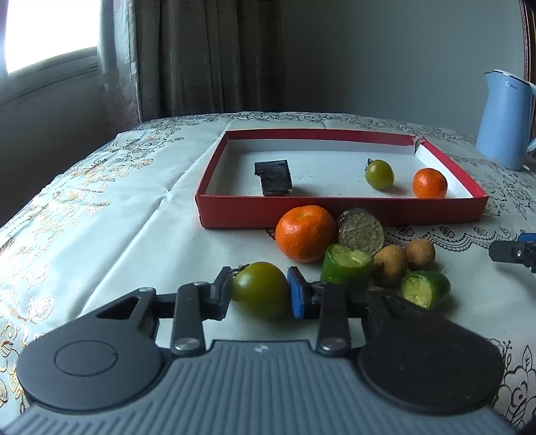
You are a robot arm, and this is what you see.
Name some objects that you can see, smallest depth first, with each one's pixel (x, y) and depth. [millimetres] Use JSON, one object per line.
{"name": "cut green cucumber", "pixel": [426, 289], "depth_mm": 123}
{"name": "cut green cucumber", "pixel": [352, 269], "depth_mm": 137}
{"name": "black charcoal block", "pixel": [275, 176], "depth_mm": 240}
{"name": "red and white box", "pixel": [327, 167], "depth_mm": 317}
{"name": "grey curtain", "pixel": [158, 59], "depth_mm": 612}

